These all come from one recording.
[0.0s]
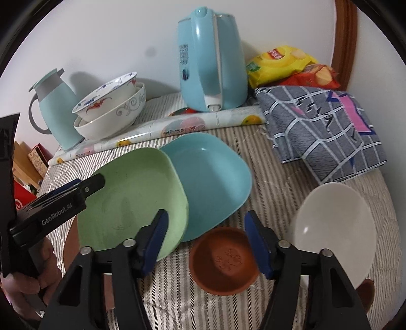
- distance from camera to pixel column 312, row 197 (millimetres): 126
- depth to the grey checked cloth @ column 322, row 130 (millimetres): 195
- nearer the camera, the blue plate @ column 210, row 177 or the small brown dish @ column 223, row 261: small brown dish
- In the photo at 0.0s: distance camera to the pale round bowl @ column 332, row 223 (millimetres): 152
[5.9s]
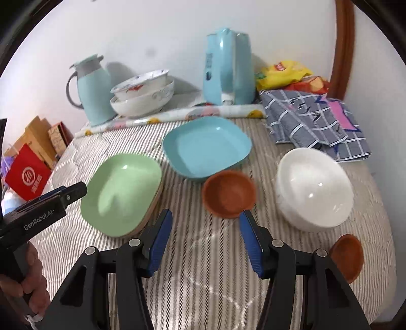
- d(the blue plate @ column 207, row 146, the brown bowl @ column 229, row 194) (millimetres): 110
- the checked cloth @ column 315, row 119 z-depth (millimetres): 270
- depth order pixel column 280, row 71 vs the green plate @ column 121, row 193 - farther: pixel column 280, row 71
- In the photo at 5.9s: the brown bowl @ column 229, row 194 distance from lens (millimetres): 221
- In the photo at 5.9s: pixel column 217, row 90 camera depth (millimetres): 343
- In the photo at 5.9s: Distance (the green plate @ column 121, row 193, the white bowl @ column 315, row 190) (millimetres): 313
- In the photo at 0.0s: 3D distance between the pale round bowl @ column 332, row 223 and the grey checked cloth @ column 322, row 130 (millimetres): 147
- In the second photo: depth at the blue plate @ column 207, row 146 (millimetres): 290
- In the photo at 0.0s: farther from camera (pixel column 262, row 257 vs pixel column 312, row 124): pixel column 312, row 124
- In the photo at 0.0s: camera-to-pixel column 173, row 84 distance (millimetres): 379
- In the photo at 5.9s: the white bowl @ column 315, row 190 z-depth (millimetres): 193
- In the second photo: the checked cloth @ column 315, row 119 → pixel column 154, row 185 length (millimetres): 352
